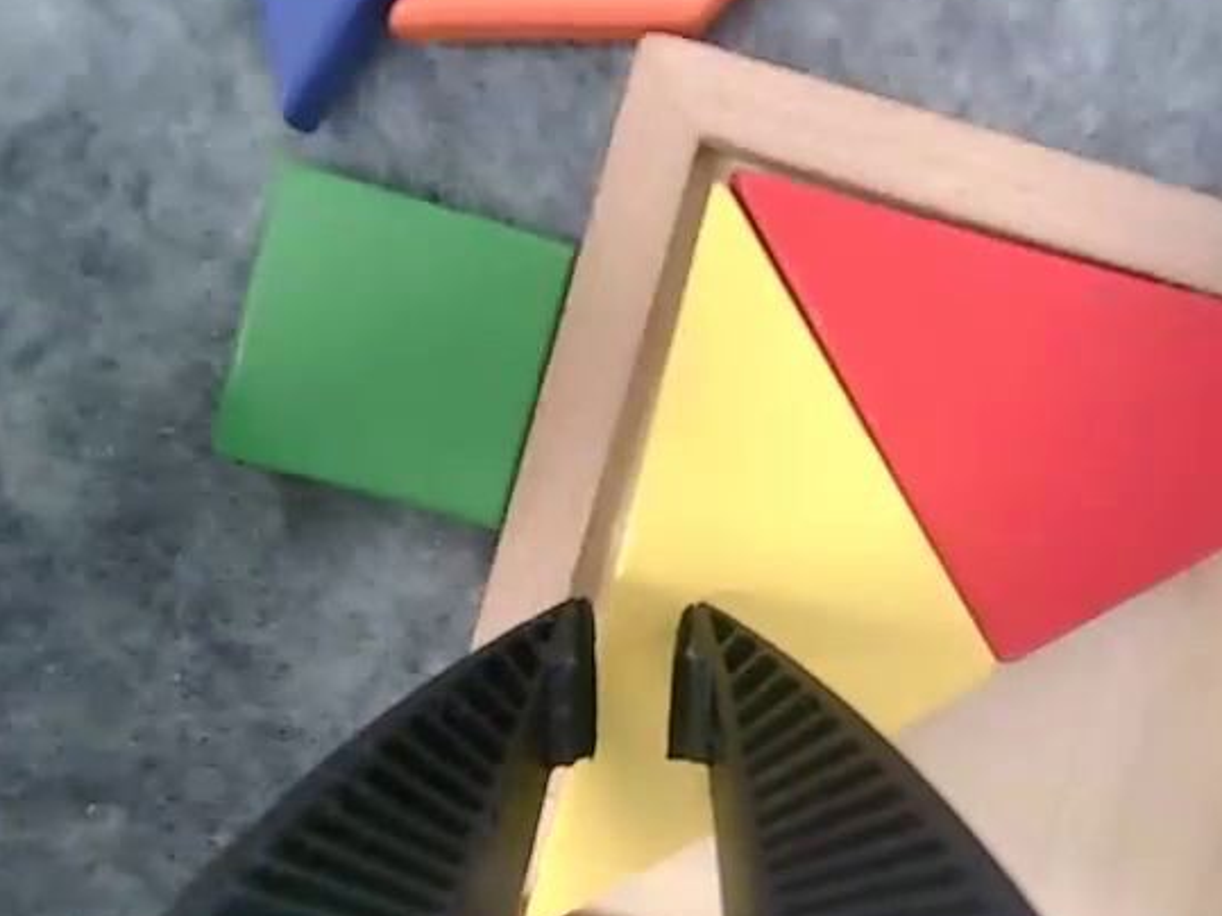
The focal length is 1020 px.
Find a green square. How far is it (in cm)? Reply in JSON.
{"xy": [400, 338], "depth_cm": 12.1}
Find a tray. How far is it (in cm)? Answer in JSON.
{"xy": [597, 363], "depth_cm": 12.2}
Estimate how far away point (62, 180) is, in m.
0.128
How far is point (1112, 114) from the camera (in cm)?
12.8
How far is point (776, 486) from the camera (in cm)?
12.5
